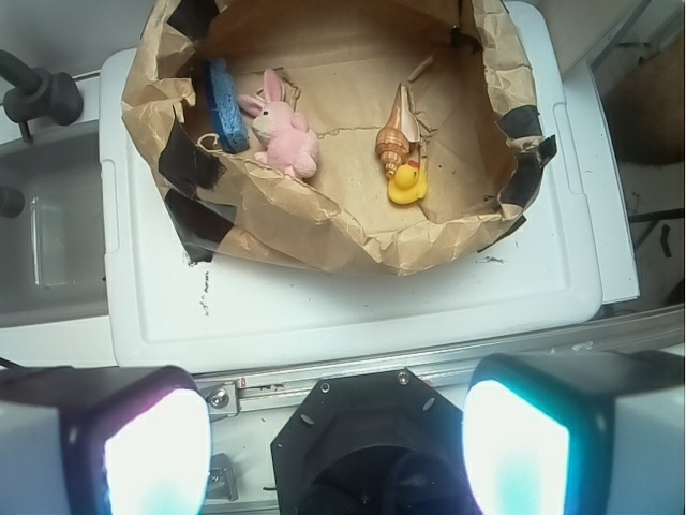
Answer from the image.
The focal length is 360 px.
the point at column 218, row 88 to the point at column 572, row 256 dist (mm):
324
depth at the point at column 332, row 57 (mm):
302
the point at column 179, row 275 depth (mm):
287
